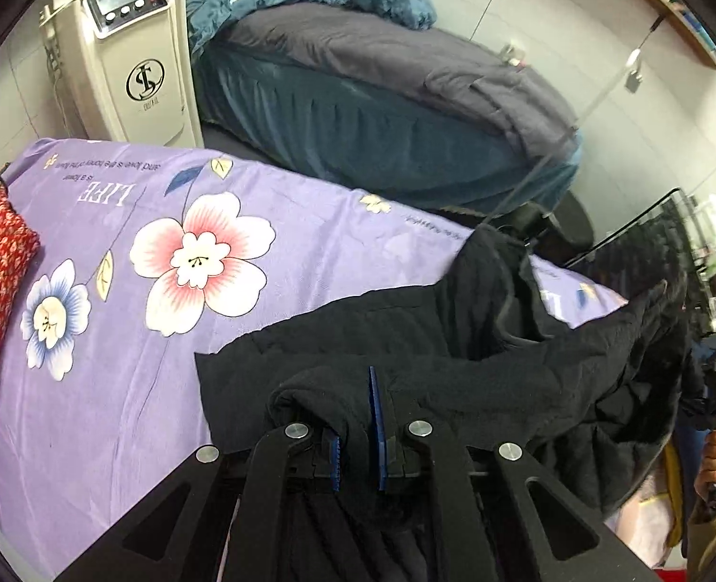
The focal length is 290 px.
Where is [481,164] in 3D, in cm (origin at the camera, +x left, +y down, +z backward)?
(-30.8, -31.8, -63.6)

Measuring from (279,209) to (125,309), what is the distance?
0.211 metres

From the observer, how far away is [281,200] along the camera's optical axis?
331 millimetres

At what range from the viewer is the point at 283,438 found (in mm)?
75

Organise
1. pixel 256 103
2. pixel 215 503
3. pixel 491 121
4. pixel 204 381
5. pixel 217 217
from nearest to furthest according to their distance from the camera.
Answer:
pixel 215 503, pixel 204 381, pixel 217 217, pixel 491 121, pixel 256 103

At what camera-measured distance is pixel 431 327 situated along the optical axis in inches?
10.35

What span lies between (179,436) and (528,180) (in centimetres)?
83.4

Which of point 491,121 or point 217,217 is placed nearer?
point 217,217

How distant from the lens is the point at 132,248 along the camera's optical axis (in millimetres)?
261

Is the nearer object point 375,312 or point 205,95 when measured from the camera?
point 375,312

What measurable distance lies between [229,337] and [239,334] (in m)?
0.010

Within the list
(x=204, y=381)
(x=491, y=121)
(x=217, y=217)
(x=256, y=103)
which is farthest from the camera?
(x=256, y=103)

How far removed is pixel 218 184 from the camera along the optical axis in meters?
0.319

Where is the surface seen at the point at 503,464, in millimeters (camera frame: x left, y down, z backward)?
(-37, 44, -58)

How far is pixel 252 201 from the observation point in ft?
1.052

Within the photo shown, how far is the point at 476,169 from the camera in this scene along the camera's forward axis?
25.86 inches

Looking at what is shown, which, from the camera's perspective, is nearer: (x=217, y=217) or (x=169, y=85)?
(x=217, y=217)

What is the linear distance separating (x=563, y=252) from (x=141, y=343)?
3.748ft

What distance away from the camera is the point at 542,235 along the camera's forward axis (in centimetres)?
86.2

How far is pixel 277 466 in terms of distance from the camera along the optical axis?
0.062 meters

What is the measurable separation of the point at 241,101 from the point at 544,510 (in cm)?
130.2

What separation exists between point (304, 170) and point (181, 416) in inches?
41.04

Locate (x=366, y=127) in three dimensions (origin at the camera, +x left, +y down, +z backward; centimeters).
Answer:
(-2.5, -47.5, -75.3)
